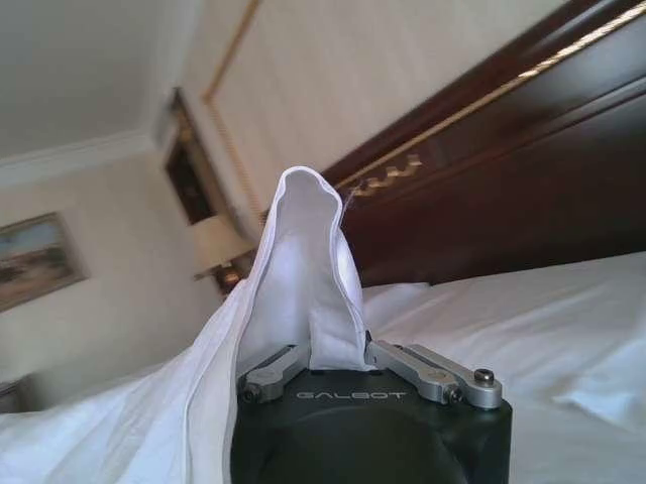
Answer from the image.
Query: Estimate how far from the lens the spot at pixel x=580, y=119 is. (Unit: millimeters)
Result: Around 881 mm.
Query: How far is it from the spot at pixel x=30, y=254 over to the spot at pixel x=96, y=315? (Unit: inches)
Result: Around 27.5 in.
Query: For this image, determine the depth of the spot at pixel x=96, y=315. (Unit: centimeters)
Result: Approximately 330.6 cm.
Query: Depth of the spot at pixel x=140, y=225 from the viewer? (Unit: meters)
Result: The camera is 3.647 m from the spot at pixel x=140, y=225.
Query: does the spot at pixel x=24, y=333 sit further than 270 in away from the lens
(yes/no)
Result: no
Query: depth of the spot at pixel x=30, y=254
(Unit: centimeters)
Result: It's roughly 316.0 cm from the lens.
